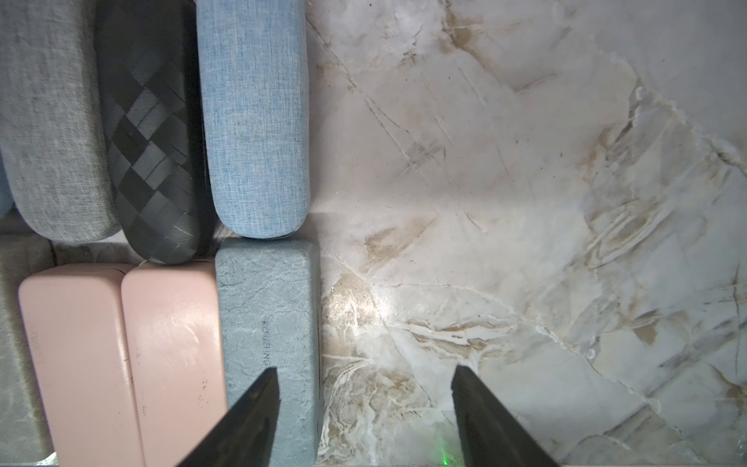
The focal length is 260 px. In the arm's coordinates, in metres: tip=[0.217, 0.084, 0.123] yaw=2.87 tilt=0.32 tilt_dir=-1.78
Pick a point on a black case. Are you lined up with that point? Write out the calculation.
Black case: at (146, 31)
Going straight down, the gripper lands at: (372, 279)
Error right in the image: about -0.128 m
Error up in the image: about 0.145 m
Image right, in the arm's axes = (cos(yaw), sin(yaw)) = (cos(2.87), sin(2.87)) = (-0.963, 0.268)
Image up, in the arm's axes = (-sin(yaw), cos(yaw)) = (-0.268, -0.963)
Move = error right * image right + error up * image up = -0.128 * (-0.963, 0.268) + 0.145 * (-0.268, -0.963) = (0.084, -0.174) m
Goal = tip + move = (0.217, 0.084) + (0.084, -0.174) = (0.301, -0.090) m
Length of the move = sqrt(0.084^2 + (-0.174)^2) = 0.193 m
Lined up (within 0.02 m)? 0.193 >= 0.02, so no
